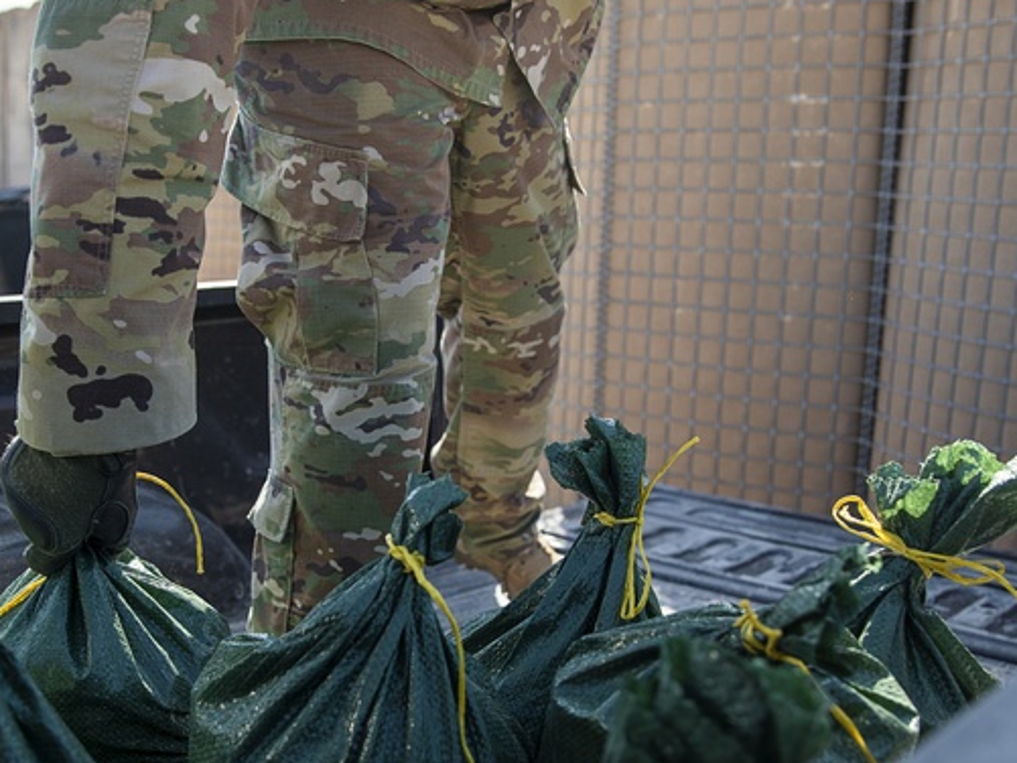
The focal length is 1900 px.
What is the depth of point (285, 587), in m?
2.466
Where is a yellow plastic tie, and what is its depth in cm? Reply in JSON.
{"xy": [457, 654], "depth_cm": 160.6}
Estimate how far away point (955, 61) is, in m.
3.228
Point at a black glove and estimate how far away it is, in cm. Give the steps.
Pixel: (68, 502)
Edge pixels: (3, 494), (134, 510)
Span in the image = sqrt((134 - 3)**2 + (510 - 494)**2) = 132 px
Real span ~ 12.9 cm
Depth = focal length * real span / span in the image = 1900 * 12.9 / 132 = 185.7 cm
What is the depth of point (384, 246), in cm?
235.7
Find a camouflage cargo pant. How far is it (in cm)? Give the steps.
Pixel: (380, 293)
Edge pixels: (368, 561), (396, 61)
Span in the image = sqrt((396 - 368)**2 + (561 - 61)**2) = 501 px
Real span ~ 63.2 cm
Depth = focal length * real span / span in the image = 1900 * 63.2 / 501 = 239.7 cm
